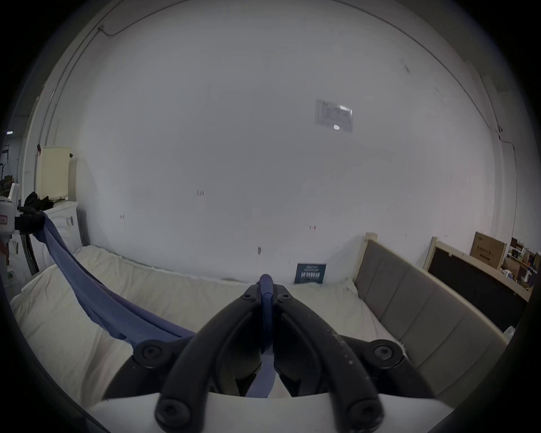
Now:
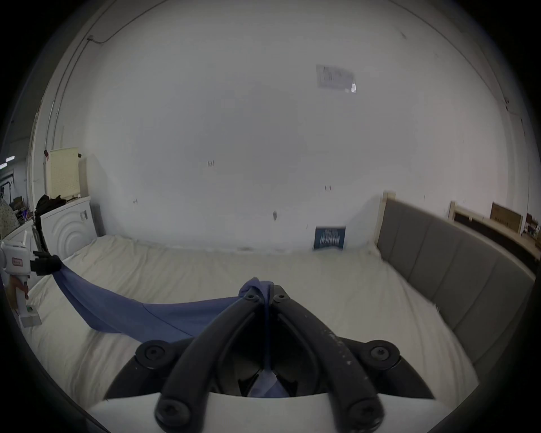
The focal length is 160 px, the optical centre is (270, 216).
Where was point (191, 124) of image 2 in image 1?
[184, 149]
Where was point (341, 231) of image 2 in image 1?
[322, 267]
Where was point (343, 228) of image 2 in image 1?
[324, 265]
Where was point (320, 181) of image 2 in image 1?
[306, 220]
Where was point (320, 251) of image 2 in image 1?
[300, 285]
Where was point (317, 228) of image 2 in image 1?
[299, 264]
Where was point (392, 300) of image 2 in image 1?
[363, 338]
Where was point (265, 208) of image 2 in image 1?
[250, 242]
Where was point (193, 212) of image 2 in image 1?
[180, 238]
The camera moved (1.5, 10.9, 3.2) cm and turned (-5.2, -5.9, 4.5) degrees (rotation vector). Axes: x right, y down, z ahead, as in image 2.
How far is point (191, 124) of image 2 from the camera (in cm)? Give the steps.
Match in image 1: (184, 149)
Lens distortion: too large to triangulate
Depth ≈ 70.7 cm
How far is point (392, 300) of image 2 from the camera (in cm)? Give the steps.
Match in image 1: (363, 338)
Lens distortion: too large to triangulate
Depth ≈ 39.0 cm
